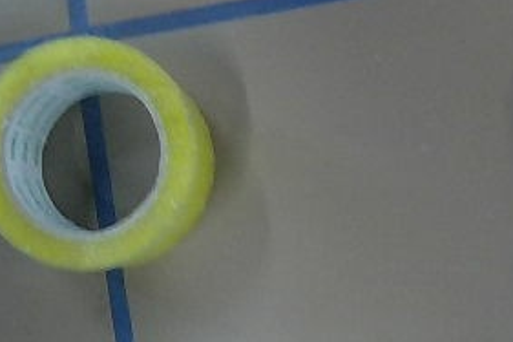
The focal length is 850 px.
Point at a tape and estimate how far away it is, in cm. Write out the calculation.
Location: (59, 74)
Endpoints: (2, 72), (174, 244)
Size in pixels = sqrt((174 - 2)^2 + (244 - 72)^2) = 243 px
True size: about 11.5 cm
Distance = focal length * true size / size in pixels = 850 * 11.5 / 243 = 40.2 cm
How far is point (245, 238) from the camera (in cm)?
44.4
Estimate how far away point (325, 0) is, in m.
0.433
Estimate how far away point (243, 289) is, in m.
0.446
